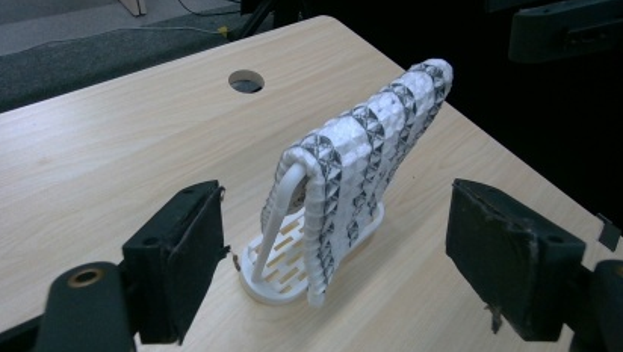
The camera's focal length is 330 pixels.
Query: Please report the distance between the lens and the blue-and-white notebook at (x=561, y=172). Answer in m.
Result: Not in frame.
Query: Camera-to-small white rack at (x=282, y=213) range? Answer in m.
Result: 0.166
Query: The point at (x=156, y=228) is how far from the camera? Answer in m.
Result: 0.069
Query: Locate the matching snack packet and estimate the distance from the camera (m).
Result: Not visible.
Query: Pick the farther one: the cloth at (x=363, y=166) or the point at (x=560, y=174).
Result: point at (x=560, y=174)
